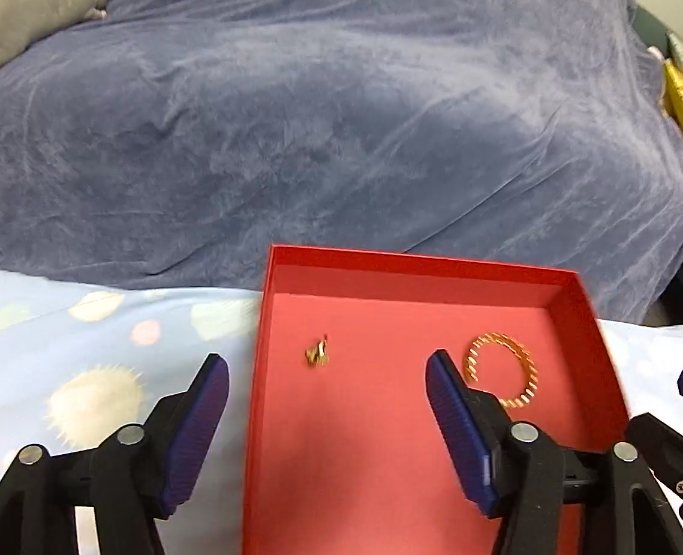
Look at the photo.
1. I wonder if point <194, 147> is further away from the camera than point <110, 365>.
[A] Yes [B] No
[A]
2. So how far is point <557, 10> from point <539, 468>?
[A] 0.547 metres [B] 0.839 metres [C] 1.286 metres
[C]
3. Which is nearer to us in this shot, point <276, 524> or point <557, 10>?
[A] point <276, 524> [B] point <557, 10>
[A]
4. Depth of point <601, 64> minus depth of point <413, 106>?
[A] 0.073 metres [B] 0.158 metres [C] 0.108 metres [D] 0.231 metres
[D]
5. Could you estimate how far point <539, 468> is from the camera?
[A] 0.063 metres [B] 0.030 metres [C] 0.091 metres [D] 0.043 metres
[A]
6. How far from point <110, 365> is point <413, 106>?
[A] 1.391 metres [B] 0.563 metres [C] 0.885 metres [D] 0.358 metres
[B]
